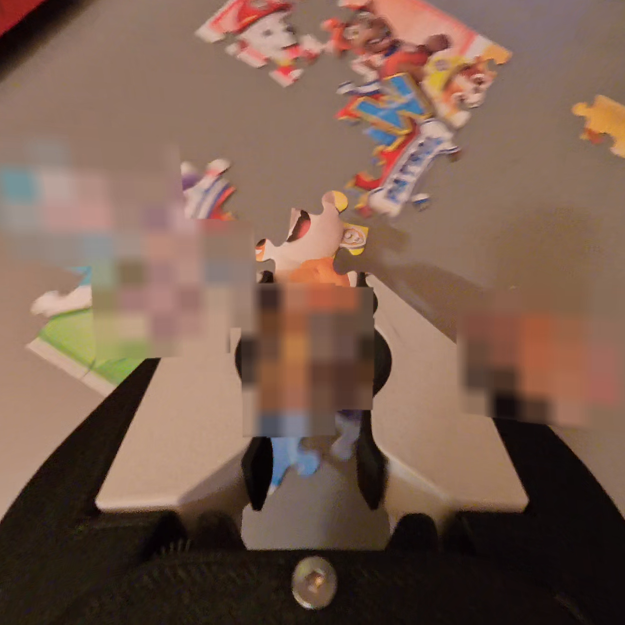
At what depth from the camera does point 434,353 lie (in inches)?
3.72

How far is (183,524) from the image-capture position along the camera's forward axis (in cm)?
6.3

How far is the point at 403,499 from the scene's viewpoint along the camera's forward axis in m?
0.069

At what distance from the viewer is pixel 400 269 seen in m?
0.209

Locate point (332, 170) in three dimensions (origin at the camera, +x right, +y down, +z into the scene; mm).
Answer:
(12, -81, 223)

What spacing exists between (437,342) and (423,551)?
53mm

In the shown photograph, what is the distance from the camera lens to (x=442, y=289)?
0.207 meters

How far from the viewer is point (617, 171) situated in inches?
9.42

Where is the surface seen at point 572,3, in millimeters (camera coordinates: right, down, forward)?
(189, -222, 278)

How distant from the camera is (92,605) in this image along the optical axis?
4.8 centimetres

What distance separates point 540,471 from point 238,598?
0.053 m

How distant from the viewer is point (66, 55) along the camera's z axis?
0.229 metres

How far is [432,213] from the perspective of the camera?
22.0 centimetres

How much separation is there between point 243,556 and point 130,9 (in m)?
0.305

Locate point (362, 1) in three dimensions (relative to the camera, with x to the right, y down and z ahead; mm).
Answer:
(34, -206, 261)
